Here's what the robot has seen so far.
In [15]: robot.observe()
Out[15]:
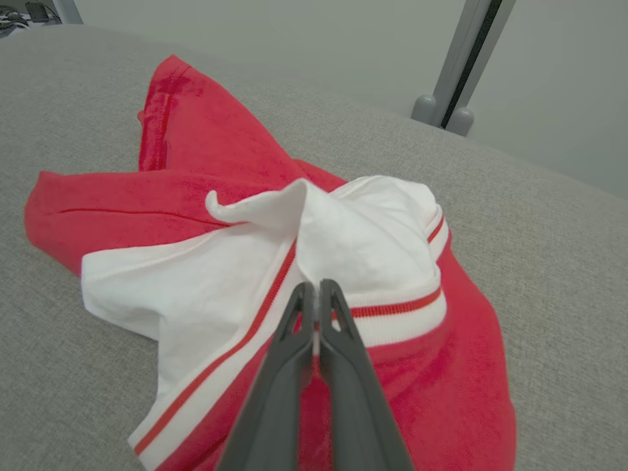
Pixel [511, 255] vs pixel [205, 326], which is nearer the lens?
pixel [205, 326]
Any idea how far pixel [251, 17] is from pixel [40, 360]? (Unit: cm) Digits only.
69.8
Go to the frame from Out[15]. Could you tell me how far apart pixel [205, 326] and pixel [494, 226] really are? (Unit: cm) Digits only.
21.2
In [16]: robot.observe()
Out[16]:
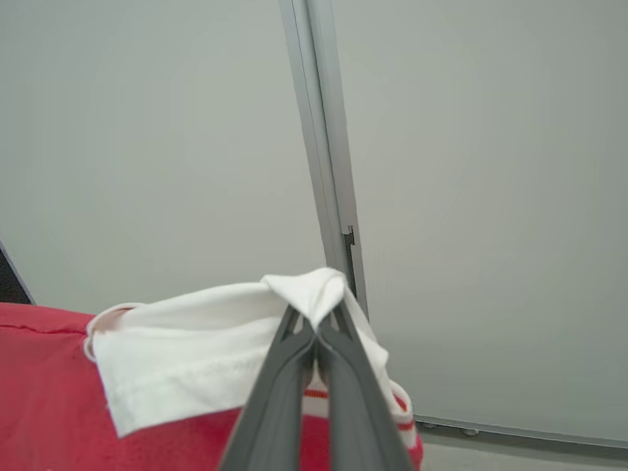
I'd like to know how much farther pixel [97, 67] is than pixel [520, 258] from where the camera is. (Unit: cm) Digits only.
12.7
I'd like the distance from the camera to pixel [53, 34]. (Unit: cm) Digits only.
58.2
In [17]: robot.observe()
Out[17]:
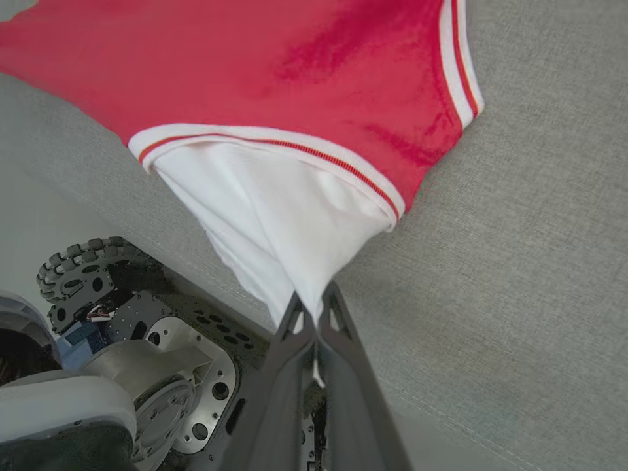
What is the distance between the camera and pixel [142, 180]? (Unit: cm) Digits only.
23.6
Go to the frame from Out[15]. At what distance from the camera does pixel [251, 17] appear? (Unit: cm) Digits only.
64.0
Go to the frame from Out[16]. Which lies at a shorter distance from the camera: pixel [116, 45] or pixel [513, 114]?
pixel [513, 114]
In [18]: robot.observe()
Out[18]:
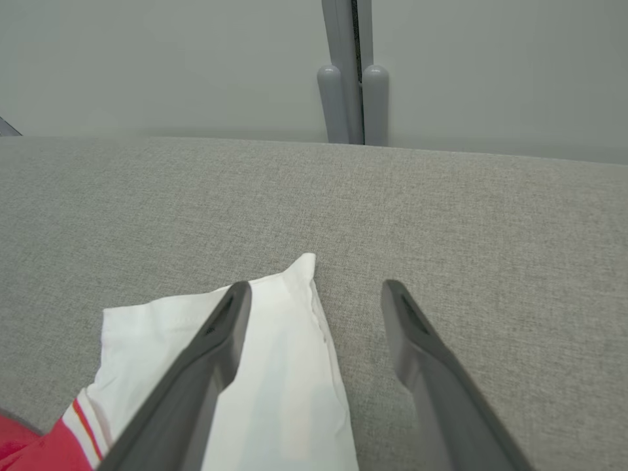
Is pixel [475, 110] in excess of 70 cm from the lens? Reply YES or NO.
NO
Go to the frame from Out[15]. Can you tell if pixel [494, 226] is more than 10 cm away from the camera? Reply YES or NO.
YES
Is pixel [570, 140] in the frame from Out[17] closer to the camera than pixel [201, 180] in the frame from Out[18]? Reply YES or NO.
YES
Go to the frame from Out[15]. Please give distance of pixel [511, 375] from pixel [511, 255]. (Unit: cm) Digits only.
8.6
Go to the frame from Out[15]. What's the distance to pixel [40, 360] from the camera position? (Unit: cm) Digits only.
15.7
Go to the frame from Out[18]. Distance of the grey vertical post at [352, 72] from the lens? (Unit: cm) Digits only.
49.1
